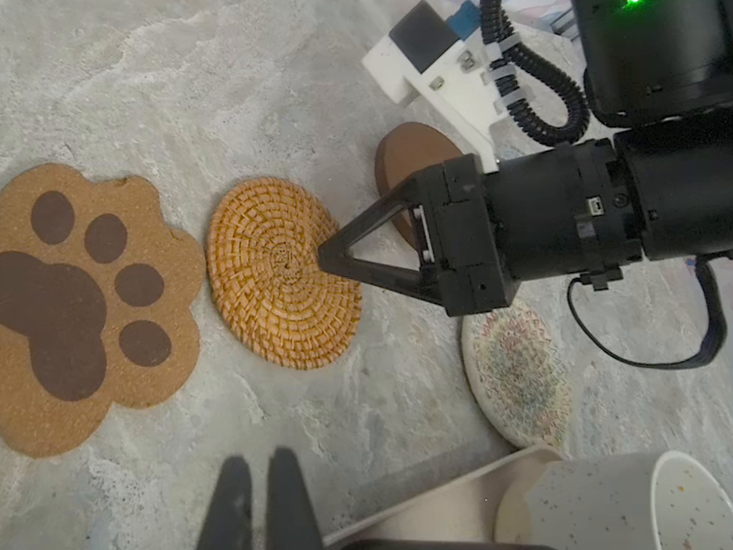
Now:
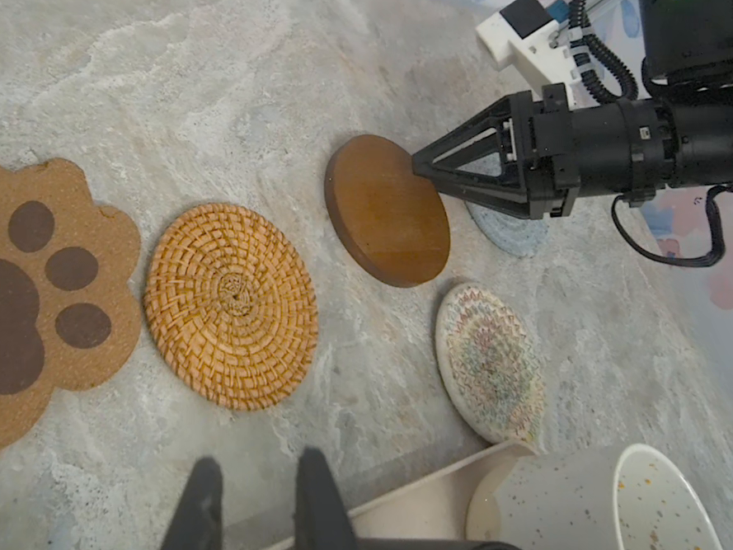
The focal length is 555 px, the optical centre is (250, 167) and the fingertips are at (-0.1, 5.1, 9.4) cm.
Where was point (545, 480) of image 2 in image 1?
[578, 485]
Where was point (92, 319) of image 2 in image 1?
[154, 338]
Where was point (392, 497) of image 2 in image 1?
[421, 499]
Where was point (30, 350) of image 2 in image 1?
[94, 359]
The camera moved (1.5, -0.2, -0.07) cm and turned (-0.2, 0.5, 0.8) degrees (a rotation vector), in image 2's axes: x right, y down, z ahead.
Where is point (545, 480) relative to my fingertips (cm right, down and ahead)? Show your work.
Same point in image 1: (578, 485)
Lens distortion: small
With the camera's turn undone = (578, 485) rotated by (0.2, -0.5, -0.8) degrees = (575, 476)
Parallax in x = 575 − 545 = 30 px
Pixels from centre = 575 − 250 = 325 px
Depth = (focal length × move right − pixels from centre × move ahead) ÷ parallax = (555 × 1.5 − 325 × (-0.07)) ÷ 30 = (832.5 − (-22.75)) ÷ 30 = 855.25 ÷ 30 = 28.5 cm
Right of the camera ≈ 15.2 cm
Down from the camera ≈ 15.0 cm
From the fingertips = (right, down, depth) − fingertips = (15.2, 15.0, 28.5) − (-0.1, 5.1, 9.4) = (15.3, 9.9, 19.1) cm
Is that point where the fingertips would close? no
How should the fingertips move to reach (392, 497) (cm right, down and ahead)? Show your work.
Same point in image 1: (421, 499)
Lens distortion: small
With the camera's turn undone = (421, 499) rotated by (0.2, -0.5, -0.8) degrees = (420, 493)
Parallax in x = 420 − 392 = 28 px
Pixels from centre = 420 − 250 = 170 px
Depth = (focal length × move right − pixels from centre × move ahead) ÷ parallax = (555 × 1.5 − 170 × (-0.07)) ÷ 28 = (832.5 − (-11.9)) ÷ 28 = 844.4 ÷ 28 = 30.2 cm
Right of the camera ≈ 7.7 cm
Down from the camera ≈ 16.9 cm
From the fingertips = (right, down, depth) − fingertips = (7.7, 16.9, 30.2) − (-0.1, 5.1, 9.4) = (7.8, 11.8, 20.8) cm
Is that point where the fingertips would close? no
